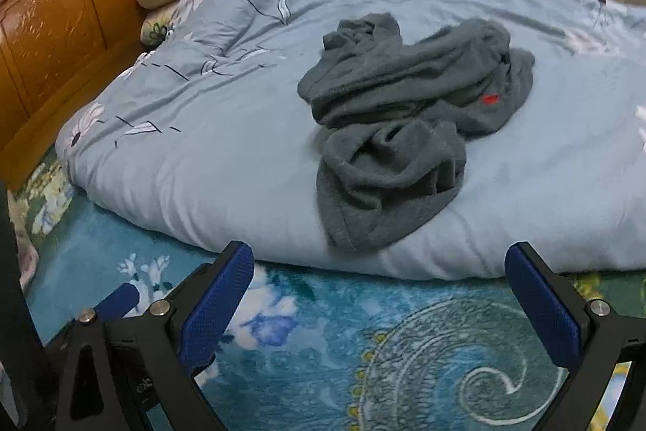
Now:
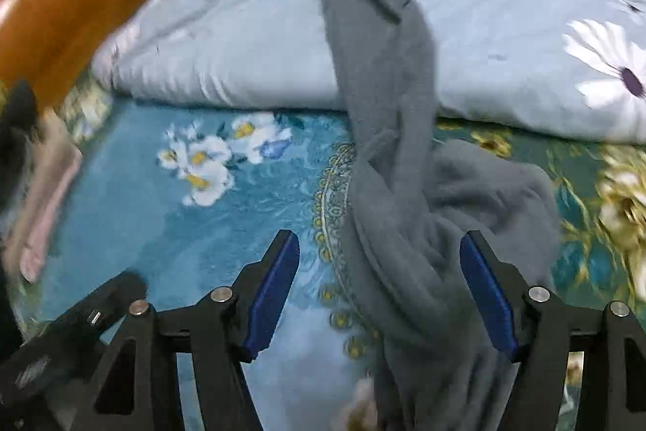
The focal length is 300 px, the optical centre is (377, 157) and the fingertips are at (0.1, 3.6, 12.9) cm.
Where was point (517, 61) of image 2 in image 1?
[604, 184]
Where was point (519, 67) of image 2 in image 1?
[610, 193]
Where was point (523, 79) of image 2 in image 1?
[619, 207]
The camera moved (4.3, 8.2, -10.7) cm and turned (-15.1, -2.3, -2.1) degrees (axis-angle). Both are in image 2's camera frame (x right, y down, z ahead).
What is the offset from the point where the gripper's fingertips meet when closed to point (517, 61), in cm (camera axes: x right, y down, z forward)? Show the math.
Same point in image 1: (604, 184)
Lens distortion: too large to triangulate
Depth by eye ≈ 29.1 cm
Right of the camera ≈ 15.2 cm
Down from the camera ≈ -10.6 cm
Offset = (right, down, depth) - fingertips = (15.2, -10.6, 29.1) - (0.1, 3.6, 12.9) = (15.1, -14.2, 16.2) cm
Is that point where the fingertips would close? no
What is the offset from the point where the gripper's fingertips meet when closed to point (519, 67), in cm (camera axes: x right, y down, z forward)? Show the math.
Same point in image 1: (610, 193)
Lens distortion: too large to triangulate
Depth by eye ≈ 28.6 cm
Right of the camera ≈ 15.2 cm
Down from the camera ≈ -9.7 cm
Offset = (right, down, depth) - fingertips = (15.2, -9.7, 28.6) - (0.1, 3.6, 12.9) = (15.1, -13.3, 15.7) cm
Is that point where the fingertips would close? no
